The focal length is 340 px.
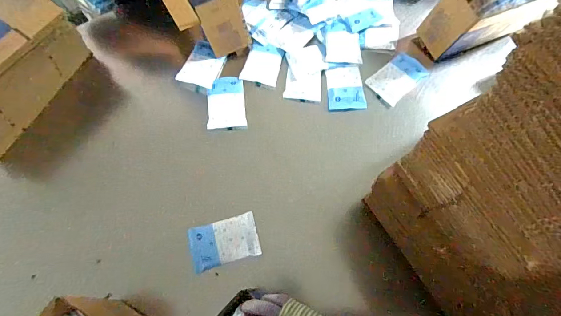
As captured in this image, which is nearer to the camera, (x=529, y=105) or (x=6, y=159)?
(x=529, y=105)

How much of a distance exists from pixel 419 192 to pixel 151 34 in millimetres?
919

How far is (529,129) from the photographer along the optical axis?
0.994ft

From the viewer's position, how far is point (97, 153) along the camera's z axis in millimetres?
1069

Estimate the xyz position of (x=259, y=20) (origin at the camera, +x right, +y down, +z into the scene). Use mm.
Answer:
(-54, -361, 892)

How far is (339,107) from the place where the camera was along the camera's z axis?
31.98 inches

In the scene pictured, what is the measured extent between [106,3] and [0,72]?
1.955ft

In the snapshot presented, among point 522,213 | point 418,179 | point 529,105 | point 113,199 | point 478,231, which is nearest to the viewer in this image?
point 529,105

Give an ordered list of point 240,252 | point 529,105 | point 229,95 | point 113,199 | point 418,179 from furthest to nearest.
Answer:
point 113,199 > point 229,95 > point 240,252 > point 418,179 > point 529,105

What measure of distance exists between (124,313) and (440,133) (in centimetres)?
60.9

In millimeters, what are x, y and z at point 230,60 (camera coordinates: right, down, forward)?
(-132, -255, 883)

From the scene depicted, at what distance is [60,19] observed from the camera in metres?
0.738

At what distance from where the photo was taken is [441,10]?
0.772m

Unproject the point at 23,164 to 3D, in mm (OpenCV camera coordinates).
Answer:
(-684, 18, 900)

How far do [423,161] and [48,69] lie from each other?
0.841 meters

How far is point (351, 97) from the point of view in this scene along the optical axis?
2.665ft

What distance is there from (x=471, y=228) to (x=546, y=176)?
0.156m

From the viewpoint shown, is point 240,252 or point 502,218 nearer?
point 502,218

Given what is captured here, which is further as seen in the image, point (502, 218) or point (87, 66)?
point (87, 66)

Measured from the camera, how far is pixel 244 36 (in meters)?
0.804

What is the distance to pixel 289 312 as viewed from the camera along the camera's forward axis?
18.32 inches

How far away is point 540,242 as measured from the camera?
0.351 meters

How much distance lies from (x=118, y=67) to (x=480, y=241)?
1.014m
